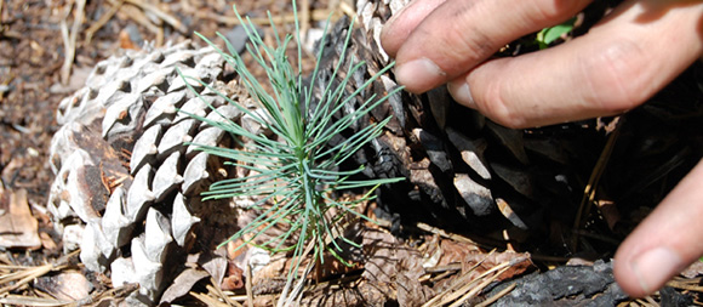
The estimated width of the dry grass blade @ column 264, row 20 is 0.1 in.
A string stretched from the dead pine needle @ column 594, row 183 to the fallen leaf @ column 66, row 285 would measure 5.9 in.
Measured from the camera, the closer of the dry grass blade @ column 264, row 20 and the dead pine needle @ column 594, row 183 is the dead pine needle.
